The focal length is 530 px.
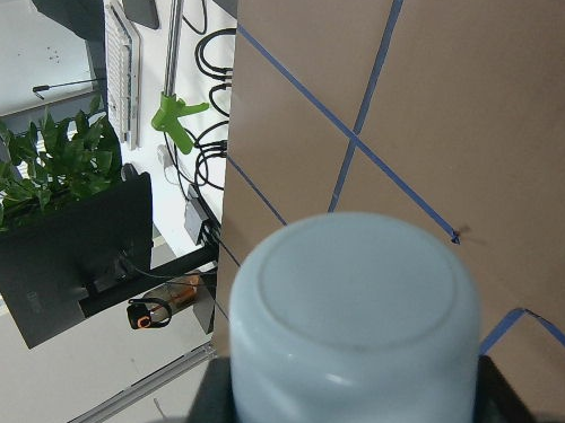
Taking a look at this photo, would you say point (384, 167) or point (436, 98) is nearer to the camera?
point (436, 98)

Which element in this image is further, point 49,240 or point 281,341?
point 49,240

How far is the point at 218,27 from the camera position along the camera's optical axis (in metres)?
0.83

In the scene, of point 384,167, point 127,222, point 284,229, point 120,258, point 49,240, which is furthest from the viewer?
point 120,258

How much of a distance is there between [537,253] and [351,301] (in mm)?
380

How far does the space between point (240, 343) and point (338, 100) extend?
1.599 ft

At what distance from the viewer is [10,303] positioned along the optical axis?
1066 mm

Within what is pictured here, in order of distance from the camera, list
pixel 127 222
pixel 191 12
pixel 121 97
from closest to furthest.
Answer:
pixel 191 12, pixel 127 222, pixel 121 97

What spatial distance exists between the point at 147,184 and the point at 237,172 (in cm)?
26.5

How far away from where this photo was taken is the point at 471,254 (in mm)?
497

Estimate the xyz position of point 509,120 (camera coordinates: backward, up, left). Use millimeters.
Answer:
(-404, 72, -179)

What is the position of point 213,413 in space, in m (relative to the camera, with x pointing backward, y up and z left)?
(-0.125, -0.047, 0.016)

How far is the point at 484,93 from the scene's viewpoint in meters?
0.41

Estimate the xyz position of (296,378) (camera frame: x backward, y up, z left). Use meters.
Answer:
(-0.103, -0.032, -0.003)

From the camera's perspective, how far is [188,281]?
1.38m

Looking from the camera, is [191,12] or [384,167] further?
[191,12]

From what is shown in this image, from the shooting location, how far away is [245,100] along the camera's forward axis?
0.74 metres

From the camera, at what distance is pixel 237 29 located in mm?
684

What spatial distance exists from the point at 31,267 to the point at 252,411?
1.01m

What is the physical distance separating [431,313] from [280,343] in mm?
32

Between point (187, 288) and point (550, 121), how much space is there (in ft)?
3.78

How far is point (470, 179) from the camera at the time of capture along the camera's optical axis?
0.46 metres

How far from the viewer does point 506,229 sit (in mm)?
451
